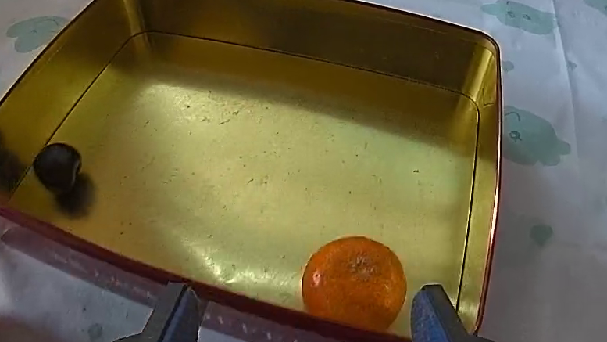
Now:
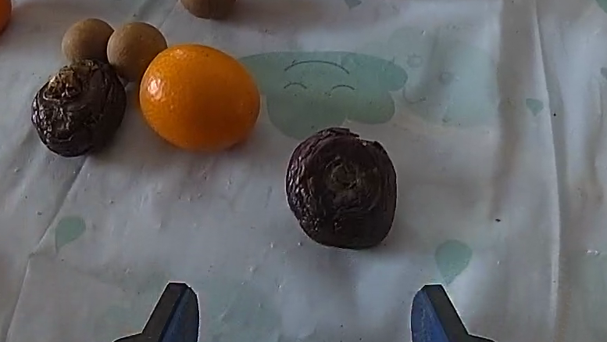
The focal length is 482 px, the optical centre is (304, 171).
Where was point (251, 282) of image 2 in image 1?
out of view
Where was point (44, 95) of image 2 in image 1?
out of view
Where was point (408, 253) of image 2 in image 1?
out of view
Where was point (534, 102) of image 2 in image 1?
out of view
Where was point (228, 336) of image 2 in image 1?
out of view
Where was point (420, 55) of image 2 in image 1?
out of view
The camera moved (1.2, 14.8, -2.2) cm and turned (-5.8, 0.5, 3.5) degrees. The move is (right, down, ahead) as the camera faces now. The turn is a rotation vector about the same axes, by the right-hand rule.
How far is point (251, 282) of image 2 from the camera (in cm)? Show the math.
Same point in image 1: out of view, so can't triangulate
Estimated depth ≈ 14.1 cm
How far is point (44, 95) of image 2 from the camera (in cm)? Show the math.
Same point in image 1: out of view, so can't triangulate
Estimated depth ≈ 15.6 cm
